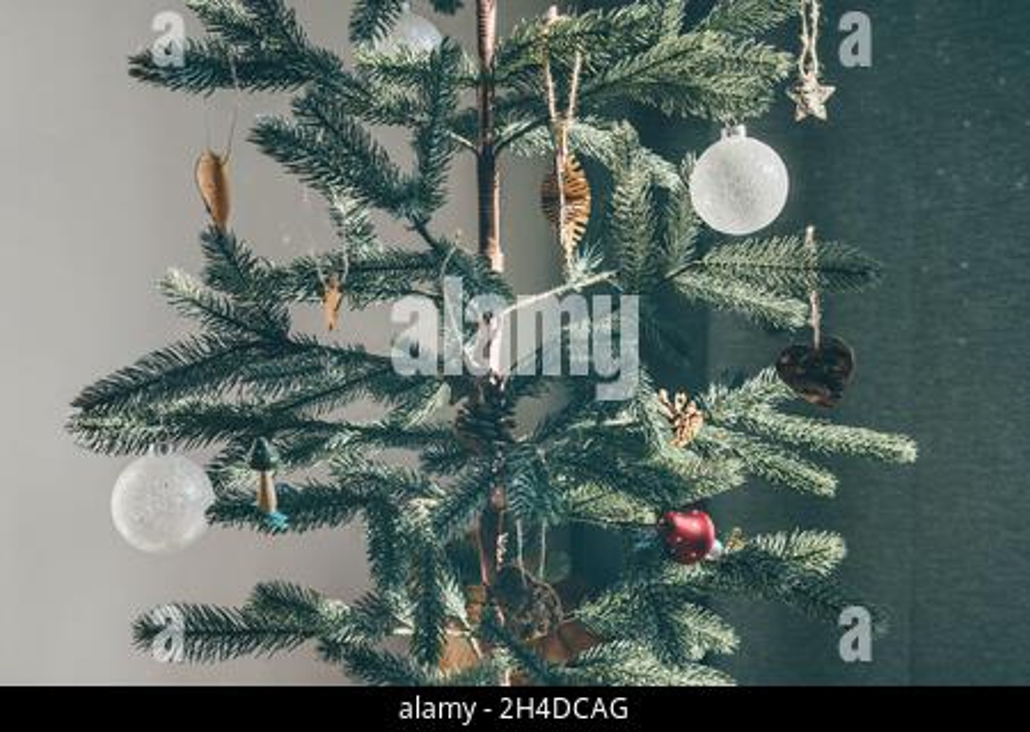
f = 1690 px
I'd like the distance from the camera to the fir branch at pixel 223,632.
(A) 1947 mm (B) 267 mm (C) 1005 mm (D) 518 mm
=> (C)
Report the depth value at the hanging string at pixel 815,289.
(A) 1027 mm (B) 1896 mm (C) 3499 mm (D) 6459 mm
=> (A)
in the picture how much farther away the point at 1012,94 is than the point at 660,76
(A) 214 mm (B) 356 mm (C) 77 mm (D) 128 mm
=> (B)
What's the distance from my viewpoint to the wooden ornament at pixel 571,200?
(A) 1080 mm (B) 2086 mm (C) 4028 mm (D) 7778 mm
=> (A)
